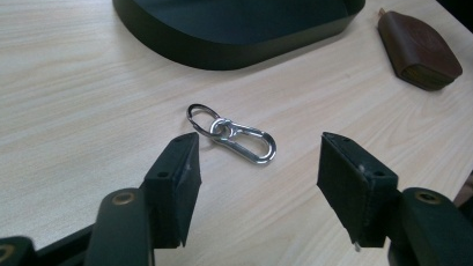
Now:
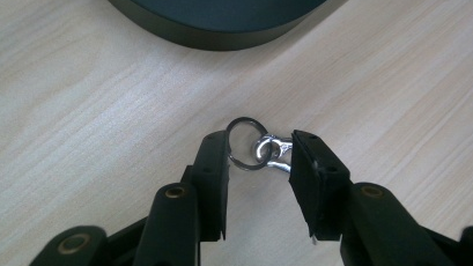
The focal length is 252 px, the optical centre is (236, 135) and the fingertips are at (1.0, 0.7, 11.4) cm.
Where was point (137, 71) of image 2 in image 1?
[131, 64]
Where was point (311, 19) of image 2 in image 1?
[259, 65]
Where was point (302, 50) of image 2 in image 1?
[252, 80]
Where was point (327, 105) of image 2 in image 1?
[272, 116]
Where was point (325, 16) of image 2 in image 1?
[268, 66]
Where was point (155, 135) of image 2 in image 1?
[132, 105]
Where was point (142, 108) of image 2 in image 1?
[128, 85]
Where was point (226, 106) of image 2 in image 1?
[192, 99]
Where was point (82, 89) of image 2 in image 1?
[86, 65]
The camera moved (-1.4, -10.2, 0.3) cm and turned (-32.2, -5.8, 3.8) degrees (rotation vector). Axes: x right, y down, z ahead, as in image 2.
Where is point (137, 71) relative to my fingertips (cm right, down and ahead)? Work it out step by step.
Match in image 1: (131, 64)
Lens distortion: small
With the camera's turn undone = (131, 64) rotated by (32.2, 5.8, -3.8) degrees = (113, -123)
Shift in y = -123 − 71 = -194 px
Pixels from centre = -123 − 135 = -258 px
Depth = (focal length × move down − pixels from centre × move ahead) ÷ shift = (252 × (-10.2) − (-258) × 0.3) ÷ (-194) = (-2570.4 − (-77.4)) ÷ (-194) = -2493 ÷ (-194) = 12.9 cm
Right of the camera = (x − centre x) × depth ÷ focal length = (137 − 236) × 12.9 ÷ 252 = -5.1 cm
Down from the camera = (y − centre y) × depth ÷ focal length = (71 − 135) × 12.9 ÷ 252 = -3.3 cm
From the fingertips = (right, down, depth) − fingertips = (-5.1, -3.3, 12.9) − (1.0, 0.7, 11.4) = (-6.1, -4.0, 1.5) cm
Between the fingers? no
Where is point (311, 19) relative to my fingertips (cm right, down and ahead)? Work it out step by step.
Match in image 1: (259, 65)
Lens distortion: small
With the camera's turn undone = (259, 65) rotated by (32.2, 5.8, -3.8) degrees = (289, -150)
Shift in y = -150 − 19 = -169 px
Pixels from centre = -150 − 135 = -285 px
Depth = (focal length × move down − pixels from centre × move ahead) ÷ shift = (252 × (-10.2) − (-285) × 0.3) ÷ (-169) = (-2570.4 − (-85.5)) ÷ (-169) = -2484.9 ÷ (-169) = 14.7 cm
Right of the camera = (x − centre x) × depth ÷ focal length = (311 − 236) × 14.7 ÷ 252 = 4.4 cm
Down from the camera = (y − centre y) × depth ÷ focal length = (19 − 135) × 14.7 ÷ 252 = -6.8 cm
From the fingertips = (right, down, depth) − fingertips = (4.4, -6.8, 14.7) − (1.0, 0.7, 11.4) = (3.4, -7.5, 3.3) cm
Between the fingers? no
